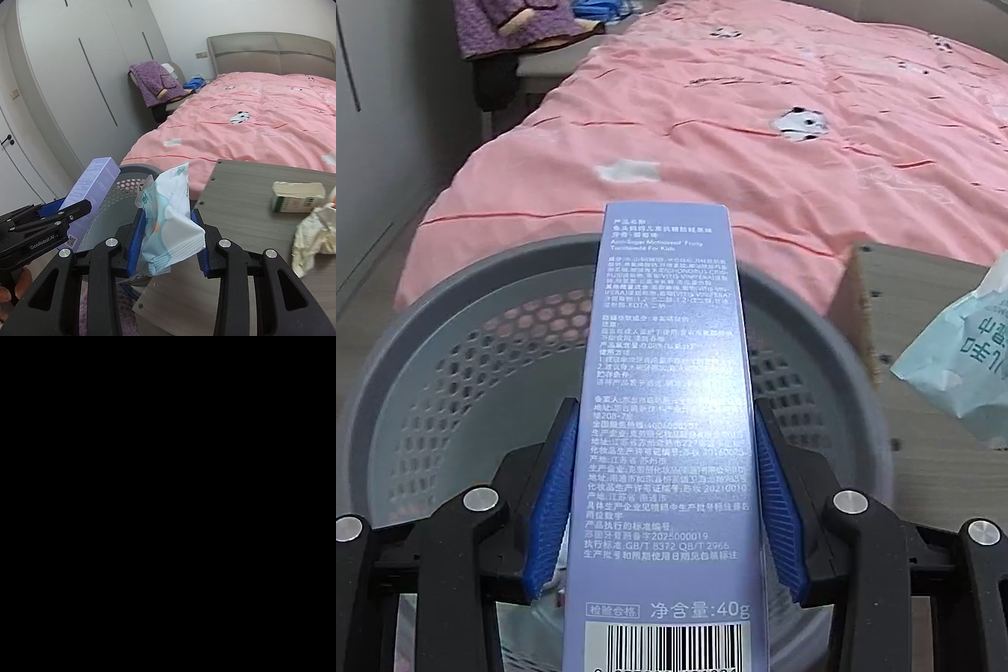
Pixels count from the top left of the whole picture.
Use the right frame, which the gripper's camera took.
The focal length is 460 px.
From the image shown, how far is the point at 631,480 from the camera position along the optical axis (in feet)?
0.329

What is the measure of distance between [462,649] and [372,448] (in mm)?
181

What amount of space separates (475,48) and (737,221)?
107.2cm

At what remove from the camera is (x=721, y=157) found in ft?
1.766

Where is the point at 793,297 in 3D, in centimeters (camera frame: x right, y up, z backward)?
(6.8, 2.1, -25.1)

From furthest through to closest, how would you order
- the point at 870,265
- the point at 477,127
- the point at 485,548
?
the point at 477,127 → the point at 870,265 → the point at 485,548

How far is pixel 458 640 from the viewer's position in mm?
47

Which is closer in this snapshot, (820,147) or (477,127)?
(820,147)

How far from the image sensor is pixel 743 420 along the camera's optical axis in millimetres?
111

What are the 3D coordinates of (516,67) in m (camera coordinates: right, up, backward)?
(-0.461, 0.792, -1.140)

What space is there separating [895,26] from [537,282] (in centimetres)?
211.4

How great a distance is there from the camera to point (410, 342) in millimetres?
221

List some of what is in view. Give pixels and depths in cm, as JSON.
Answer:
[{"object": "pink bed", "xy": [850, 135], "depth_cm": 62.2}, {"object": "long lilac toothpaste box", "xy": [668, 441], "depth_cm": 10.7}, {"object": "grey perforated waste basket", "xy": [423, 381], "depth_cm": 23.7}]

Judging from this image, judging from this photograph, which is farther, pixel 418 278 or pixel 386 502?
pixel 418 278

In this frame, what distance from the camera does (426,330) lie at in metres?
0.231

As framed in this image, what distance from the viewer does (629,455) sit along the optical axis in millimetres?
104

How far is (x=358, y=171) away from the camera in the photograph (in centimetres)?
103.8

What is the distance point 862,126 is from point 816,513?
75.0cm
